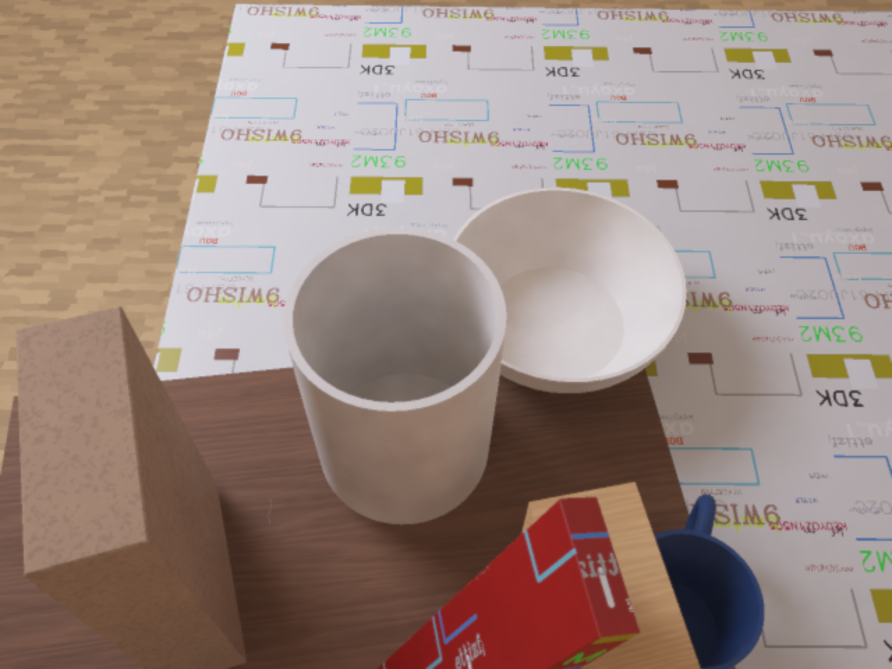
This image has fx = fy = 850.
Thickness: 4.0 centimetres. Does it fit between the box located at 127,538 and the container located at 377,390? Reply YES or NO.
YES.
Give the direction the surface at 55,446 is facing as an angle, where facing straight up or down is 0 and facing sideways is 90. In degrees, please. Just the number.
0
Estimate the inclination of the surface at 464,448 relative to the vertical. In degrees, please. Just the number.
1
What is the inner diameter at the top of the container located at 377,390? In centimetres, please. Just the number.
11.0
